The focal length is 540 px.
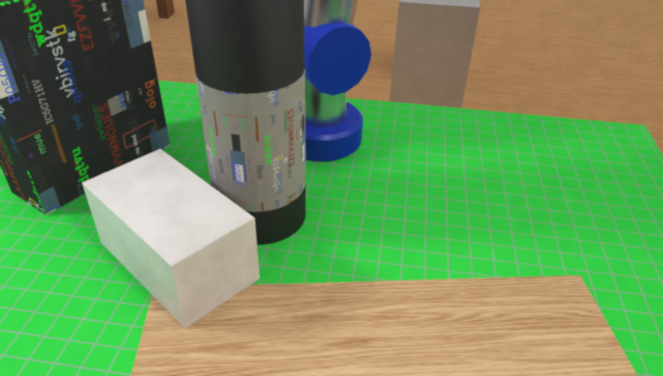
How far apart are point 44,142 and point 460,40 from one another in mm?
1587

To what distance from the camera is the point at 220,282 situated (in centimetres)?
43.1

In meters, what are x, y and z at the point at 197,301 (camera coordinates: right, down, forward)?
(-0.104, 0.087, 0.421)

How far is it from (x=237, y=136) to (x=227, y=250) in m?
0.090

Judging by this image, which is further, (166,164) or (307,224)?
(307,224)

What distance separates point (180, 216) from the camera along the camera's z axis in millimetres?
424

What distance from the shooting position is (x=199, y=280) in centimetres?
41.2

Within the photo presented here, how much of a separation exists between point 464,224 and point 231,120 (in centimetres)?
25.0

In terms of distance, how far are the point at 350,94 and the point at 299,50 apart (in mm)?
2356

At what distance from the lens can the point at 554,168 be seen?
611 mm

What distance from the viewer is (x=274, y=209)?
0.482 meters

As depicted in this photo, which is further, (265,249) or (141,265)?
(265,249)

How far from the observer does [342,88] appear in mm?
568

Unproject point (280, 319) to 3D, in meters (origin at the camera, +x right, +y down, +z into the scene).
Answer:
(-0.041, 0.105, 0.435)

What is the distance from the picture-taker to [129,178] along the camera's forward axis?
46.1 cm

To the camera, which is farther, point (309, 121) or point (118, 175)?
point (309, 121)

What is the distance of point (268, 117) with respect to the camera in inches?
16.73
